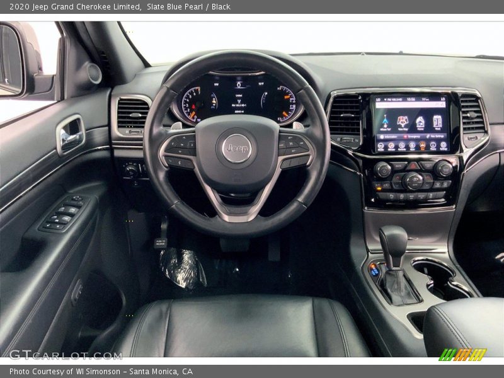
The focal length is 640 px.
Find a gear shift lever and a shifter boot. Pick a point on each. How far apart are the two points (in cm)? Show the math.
Gear shift lever: at (395, 266), depth ≈ 134.4 cm
Shifter boot: at (398, 288), depth ≈ 131.9 cm
Gap across the image ≈ 4.2 cm
Depth gap = 134.4 - 131.9 = 2.5 cm
Total distance = sqrt(gap across the image^2 + depth gap^2) = sqrt(4.2^2 + 2.5^2) = 4.9 cm
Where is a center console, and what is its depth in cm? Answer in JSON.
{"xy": [409, 188], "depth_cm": 139.9}
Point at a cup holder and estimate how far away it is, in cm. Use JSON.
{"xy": [440, 279], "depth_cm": 141.5}
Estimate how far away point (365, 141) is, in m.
1.409
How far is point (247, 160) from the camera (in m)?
1.228
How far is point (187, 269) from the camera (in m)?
1.655
